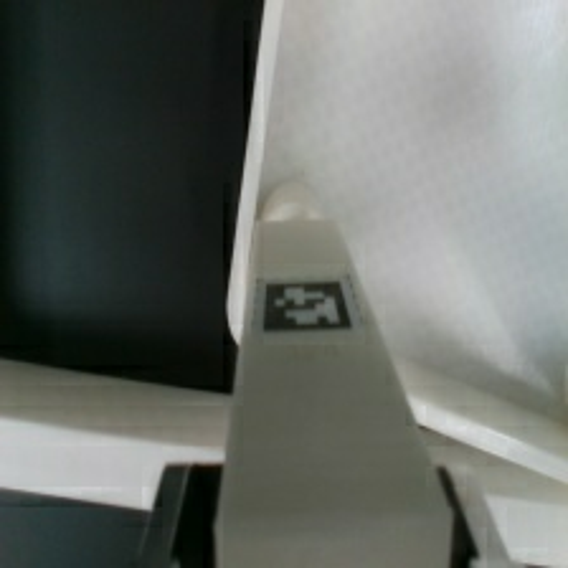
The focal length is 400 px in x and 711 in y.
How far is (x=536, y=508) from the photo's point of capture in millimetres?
193

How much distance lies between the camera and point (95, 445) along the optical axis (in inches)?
7.01

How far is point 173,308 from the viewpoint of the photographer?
197mm

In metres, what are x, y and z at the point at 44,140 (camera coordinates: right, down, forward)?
(-0.110, -0.035, 0.181)

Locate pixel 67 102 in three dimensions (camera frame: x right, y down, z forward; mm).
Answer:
(-98, -44, 179)

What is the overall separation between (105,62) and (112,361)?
0.081 m

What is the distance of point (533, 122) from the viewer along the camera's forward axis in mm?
184

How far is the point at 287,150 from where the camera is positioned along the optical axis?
183 millimetres

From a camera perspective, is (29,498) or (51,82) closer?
(51,82)

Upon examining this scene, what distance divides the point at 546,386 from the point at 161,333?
0.648ft

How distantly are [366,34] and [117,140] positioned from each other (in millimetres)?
114

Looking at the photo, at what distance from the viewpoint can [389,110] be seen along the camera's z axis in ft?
0.595

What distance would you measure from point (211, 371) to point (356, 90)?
10.4 centimetres

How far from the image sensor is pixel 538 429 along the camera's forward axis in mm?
200

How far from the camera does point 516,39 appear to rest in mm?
177

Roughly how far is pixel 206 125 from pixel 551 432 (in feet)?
0.623

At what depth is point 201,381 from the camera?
8.04 inches

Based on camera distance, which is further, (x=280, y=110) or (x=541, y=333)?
(x=541, y=333)

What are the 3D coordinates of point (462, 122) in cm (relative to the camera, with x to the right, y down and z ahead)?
(8.0, -4.0, 18.3)

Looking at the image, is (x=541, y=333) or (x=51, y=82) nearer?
(x=51, y=82)
